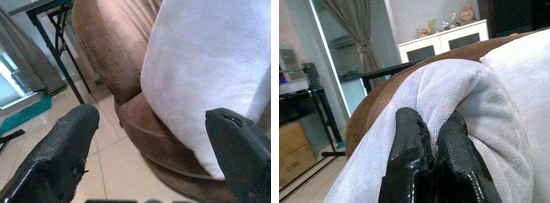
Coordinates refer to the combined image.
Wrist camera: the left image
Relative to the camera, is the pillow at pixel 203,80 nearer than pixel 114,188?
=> yes
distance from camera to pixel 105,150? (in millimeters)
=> 889
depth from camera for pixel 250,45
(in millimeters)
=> 191
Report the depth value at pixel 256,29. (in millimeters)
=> 183
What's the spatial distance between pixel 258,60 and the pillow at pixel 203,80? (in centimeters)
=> 6.4
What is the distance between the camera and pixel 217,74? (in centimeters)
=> 21.6
